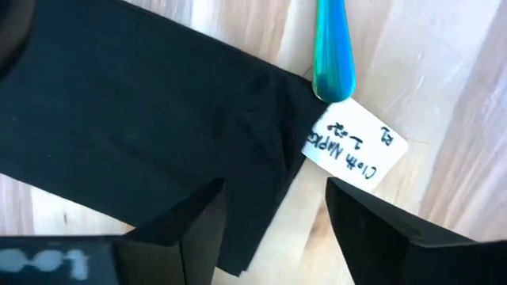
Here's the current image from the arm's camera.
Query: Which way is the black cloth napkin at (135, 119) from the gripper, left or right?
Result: Left
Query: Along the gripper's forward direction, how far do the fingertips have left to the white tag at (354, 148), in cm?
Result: 3.8 cm
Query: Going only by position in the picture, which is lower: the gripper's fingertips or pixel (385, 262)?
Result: Pixel (385, 262)
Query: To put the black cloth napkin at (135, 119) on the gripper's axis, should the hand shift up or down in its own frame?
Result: Up
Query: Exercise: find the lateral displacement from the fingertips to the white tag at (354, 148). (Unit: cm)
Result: Right 4.5 cm
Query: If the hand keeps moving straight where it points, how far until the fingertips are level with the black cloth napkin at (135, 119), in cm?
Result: 4.0 cm
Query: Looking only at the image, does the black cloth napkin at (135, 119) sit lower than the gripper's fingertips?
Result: No
